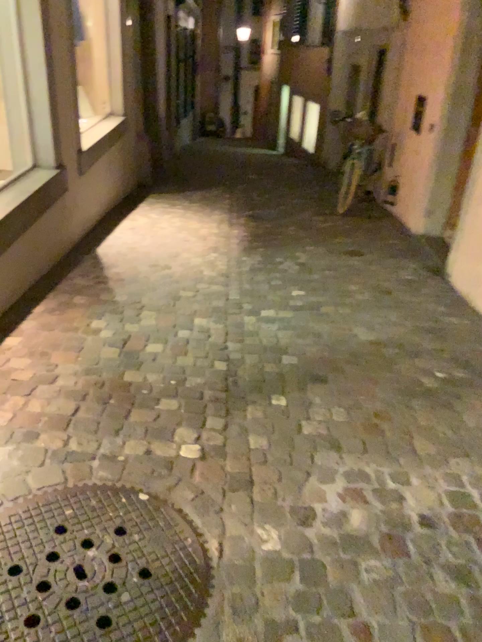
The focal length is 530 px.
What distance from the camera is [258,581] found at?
1.48 metres

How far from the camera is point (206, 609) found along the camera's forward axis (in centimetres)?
139

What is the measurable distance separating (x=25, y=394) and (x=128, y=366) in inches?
19.1

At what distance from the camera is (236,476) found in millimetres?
1882

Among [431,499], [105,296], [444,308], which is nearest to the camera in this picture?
[431,499]

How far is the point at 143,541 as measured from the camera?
62.1 inches

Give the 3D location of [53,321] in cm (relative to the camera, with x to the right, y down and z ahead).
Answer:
(-101, 4, 287)

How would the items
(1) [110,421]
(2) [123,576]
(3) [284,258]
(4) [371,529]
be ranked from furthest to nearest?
(3) [284,258], (1) [110,421], (4) [371,529], (2) [123,576]

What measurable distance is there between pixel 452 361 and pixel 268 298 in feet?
4.13

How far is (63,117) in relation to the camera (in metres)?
3.66

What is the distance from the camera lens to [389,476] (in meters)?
1.93

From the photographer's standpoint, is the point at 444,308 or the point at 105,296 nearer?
the point at 105,296

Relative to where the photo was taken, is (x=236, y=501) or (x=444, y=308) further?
(x=444, y=308)

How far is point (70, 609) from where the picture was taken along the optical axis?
1.35 metres

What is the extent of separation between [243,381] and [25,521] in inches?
46.1

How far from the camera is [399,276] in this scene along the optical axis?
423 centimetres

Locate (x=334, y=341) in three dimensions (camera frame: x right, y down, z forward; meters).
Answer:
(0.52, 0.15, 2.99)

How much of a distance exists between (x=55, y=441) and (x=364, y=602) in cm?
117

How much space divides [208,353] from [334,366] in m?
0.64

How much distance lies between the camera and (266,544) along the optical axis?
5.26ft

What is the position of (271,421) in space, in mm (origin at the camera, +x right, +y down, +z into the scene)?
(130, 448, 2227)

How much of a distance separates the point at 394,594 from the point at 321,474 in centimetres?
51

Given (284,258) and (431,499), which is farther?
(284,258)
